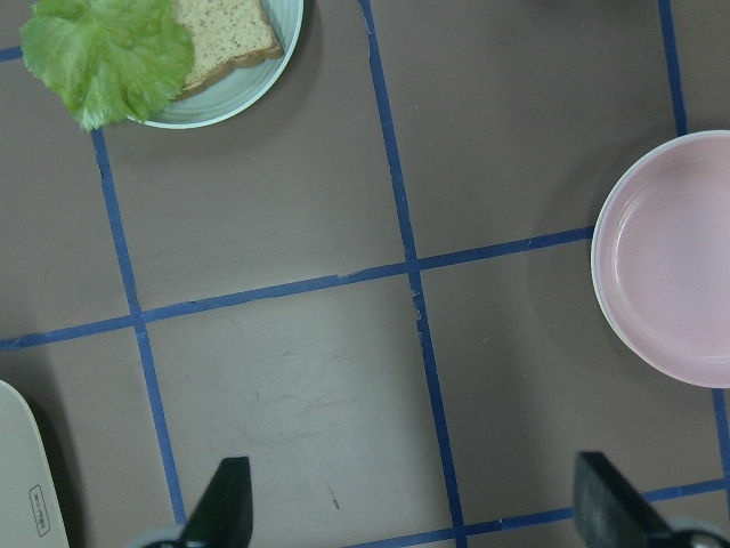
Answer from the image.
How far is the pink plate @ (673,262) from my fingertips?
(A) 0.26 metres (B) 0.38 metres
B
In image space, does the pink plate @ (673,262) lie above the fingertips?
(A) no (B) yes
B
